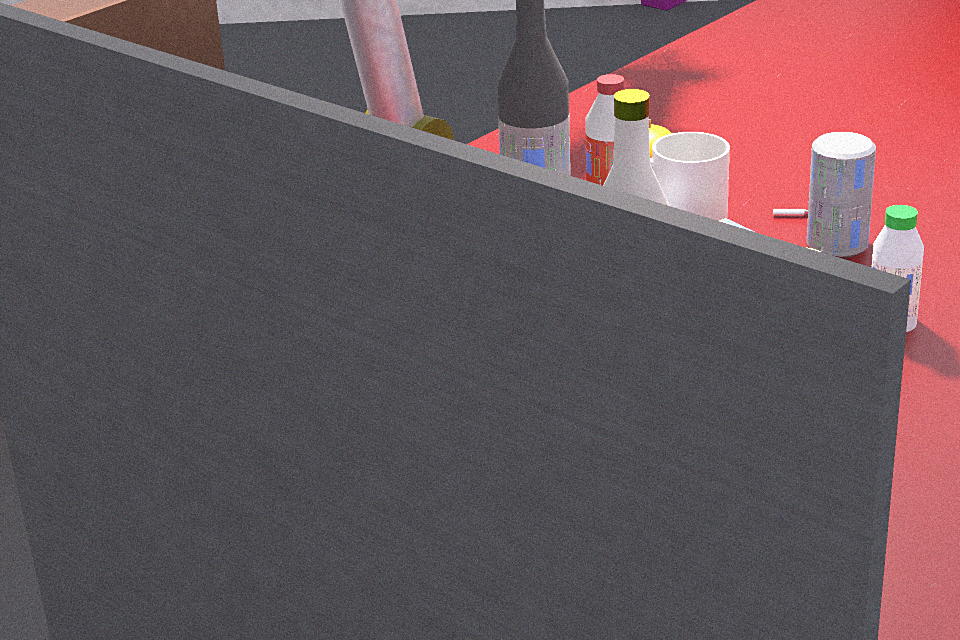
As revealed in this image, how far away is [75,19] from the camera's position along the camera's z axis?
2.94m

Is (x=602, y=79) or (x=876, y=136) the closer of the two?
(x=602, y=79)

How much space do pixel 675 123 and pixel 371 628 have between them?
968 mm

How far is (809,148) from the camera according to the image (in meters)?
2.04

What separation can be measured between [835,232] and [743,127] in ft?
1.23

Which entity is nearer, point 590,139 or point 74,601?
point 74,601

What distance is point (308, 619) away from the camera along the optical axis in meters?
1.44

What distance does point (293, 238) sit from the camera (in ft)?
4.04

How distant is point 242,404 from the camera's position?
137.0cm

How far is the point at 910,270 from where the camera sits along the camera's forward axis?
1608 millimetres

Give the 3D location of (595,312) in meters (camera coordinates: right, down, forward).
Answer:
(0.073, -0.005, 1.052)

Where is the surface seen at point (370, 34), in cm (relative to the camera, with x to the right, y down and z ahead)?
(-11.4, -29.7, 172.9)

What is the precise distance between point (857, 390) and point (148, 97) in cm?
61.9

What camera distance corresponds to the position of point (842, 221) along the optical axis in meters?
1.76

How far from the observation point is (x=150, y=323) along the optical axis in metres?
1.42

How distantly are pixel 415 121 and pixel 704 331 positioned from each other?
2.839ft

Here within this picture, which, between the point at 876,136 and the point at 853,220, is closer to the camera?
the point at 853,220
